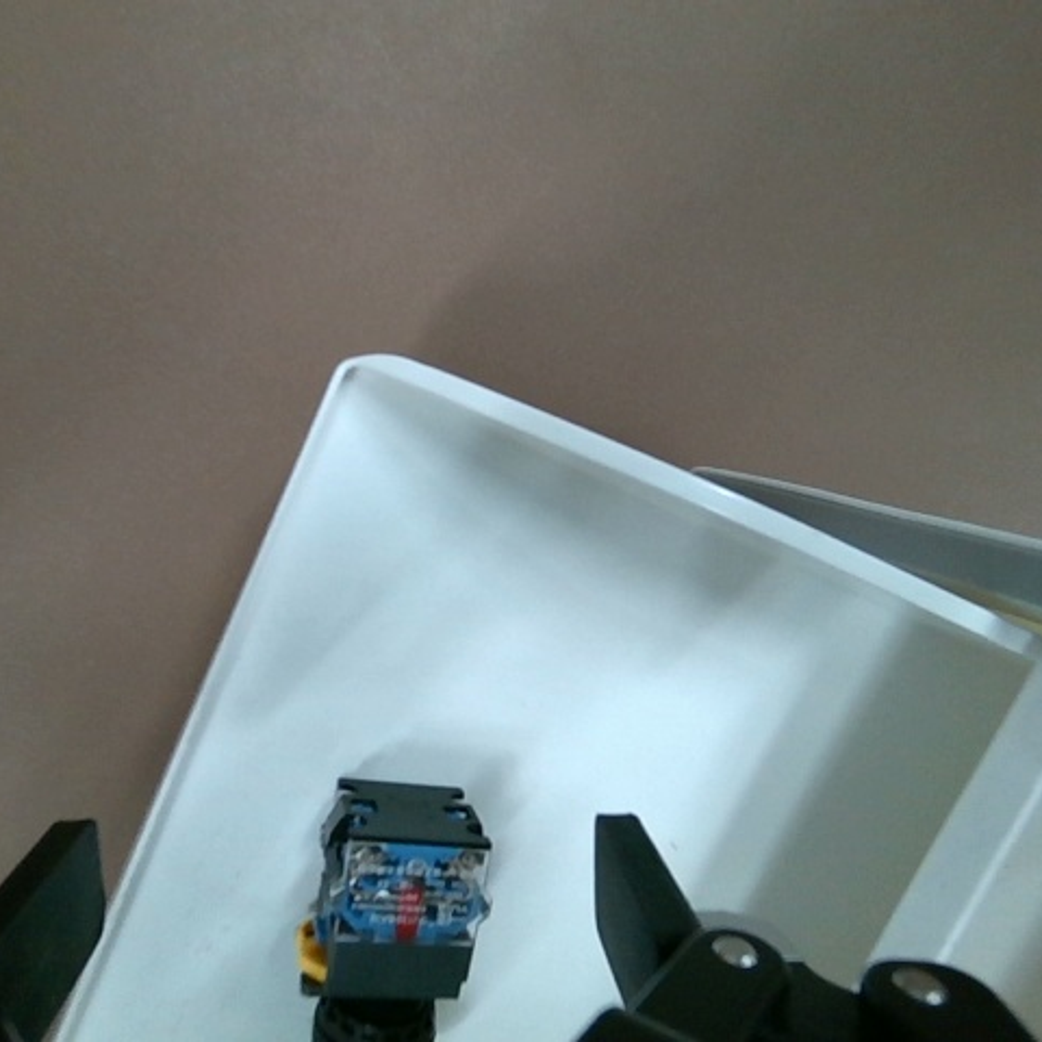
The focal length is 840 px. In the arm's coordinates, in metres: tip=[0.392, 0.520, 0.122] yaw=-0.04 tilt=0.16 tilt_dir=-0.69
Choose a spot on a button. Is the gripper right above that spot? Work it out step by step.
Button: at (402, 878)
Going straight down, the gripper lands at: (335, 738)
Offset right in the picture ≈ 0.012 m
Offset up in the picture ≈ -0.022 m
Picture right, in the arm's axes = (cos(yaw), sin(yaw)) = (cos(-0.04), sin(-0.04)) = (0.999, -0.040)
Picture up, in the arm's axes = (-sin(yaw), cos(yaw)) = (0.040, 0.999)
Move = offset right * picture right + offset up * picture up = 0.012 * (0.999, -0.040) + (-0.022) * (0.040, 0.999) = (0.011, -0.022) m
New position = tip + move = (0.392, 0.520) + (0.011, -0.022) = (0.403, 0.498) m
Distance to move = sqrt(0.011^2 + (-0.022)^2) = 0.025 m
Lined up (within 0.02 m)? 0.025 >= 0.02, so no
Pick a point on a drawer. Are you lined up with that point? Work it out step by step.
Drawer: at (572, 630)
Going straight down, the gripper lands at: (335, 738)
Offset right in the picture ≈ 0.058 m
Offset up in the picture ≈ 0.023 m
Picture right, in the arm's axes = (cos(yaw), sin(yaw)) = (cos(-0.04), sin(-0.04)) = (0.999, -0.040)
Picture up, in the arm's axes = (-sin(yaw), cos(yaw)) = (0.040, 0.999)
Move = offset right * picture right + offset up * picture up = 0.058 * (0.999, -0.040) + 0.023 * (0.040, 0.999) = (0.059, 0.021) m
New position = tip + move = (0.392, 0.520) + (0.059, 0.021) = (0.451, 0.541) m
Distance to move = sqrt(0.059^2 + 0.021^2) = 0.063 m
Lined up (within 0.02 m)? 0.063 >= 0.02, so no
